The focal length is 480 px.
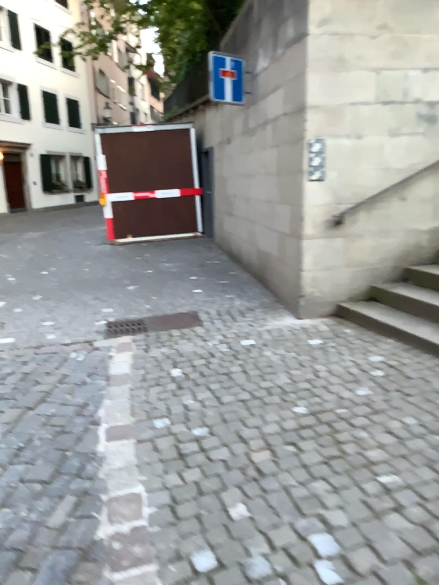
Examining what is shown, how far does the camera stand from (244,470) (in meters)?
2.26

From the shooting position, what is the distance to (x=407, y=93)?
14.1 ft

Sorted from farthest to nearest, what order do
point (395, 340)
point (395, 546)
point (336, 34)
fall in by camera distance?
point (336, 34) > point (395, 340) > point (395, 546)

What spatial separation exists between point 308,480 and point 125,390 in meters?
1.53

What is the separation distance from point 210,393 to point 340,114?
2711 millimetres

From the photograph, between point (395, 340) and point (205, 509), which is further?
point (395, 340)

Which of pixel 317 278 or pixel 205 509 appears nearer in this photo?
pixel 205 509

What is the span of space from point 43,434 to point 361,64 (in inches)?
151

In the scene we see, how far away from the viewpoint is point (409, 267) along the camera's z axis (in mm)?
4559

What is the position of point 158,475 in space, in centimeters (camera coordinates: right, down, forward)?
(-29, 90, 229)

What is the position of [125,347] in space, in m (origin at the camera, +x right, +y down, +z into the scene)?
(-0.80, 0.53, 4.14)

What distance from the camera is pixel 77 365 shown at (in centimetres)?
379

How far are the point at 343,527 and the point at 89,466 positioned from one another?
49.7 inches

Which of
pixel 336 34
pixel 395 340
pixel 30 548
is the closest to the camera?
pixel 30 548

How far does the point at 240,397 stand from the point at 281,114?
2944mm

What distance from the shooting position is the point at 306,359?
11.8 feet

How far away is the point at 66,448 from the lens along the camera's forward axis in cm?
259

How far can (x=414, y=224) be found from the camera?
4473 millimetres

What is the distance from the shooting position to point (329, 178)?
14.3 feet

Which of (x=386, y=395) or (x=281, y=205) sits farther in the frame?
(x=281, y=205)

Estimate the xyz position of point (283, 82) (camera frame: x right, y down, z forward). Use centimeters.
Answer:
(63, -197, 466)

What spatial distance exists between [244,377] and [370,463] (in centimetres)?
125

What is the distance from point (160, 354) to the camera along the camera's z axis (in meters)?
3.92
